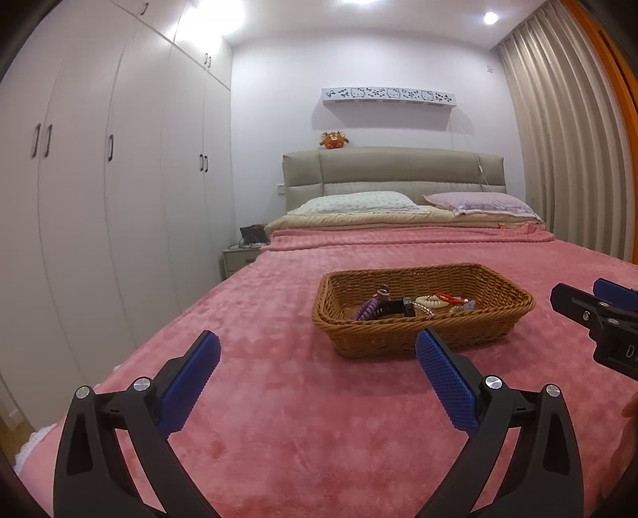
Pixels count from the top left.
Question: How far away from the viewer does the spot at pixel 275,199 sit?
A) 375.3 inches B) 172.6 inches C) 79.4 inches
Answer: C

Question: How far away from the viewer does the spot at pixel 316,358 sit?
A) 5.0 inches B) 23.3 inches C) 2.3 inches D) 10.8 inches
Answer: D

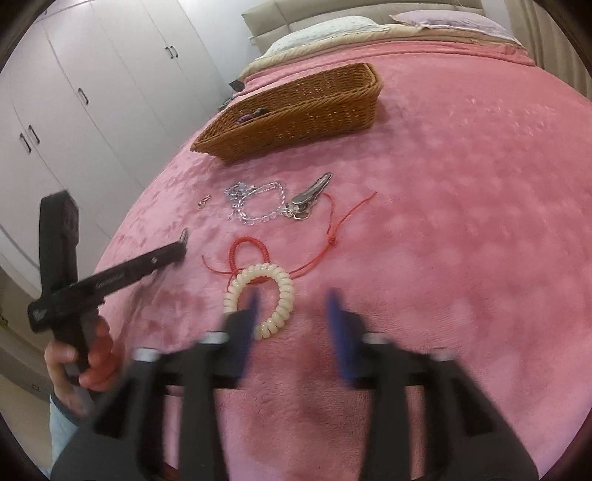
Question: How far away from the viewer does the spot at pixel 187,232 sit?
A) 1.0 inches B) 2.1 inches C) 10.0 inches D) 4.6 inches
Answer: C

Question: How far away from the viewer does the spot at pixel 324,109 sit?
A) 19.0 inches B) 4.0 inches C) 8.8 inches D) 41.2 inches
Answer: C

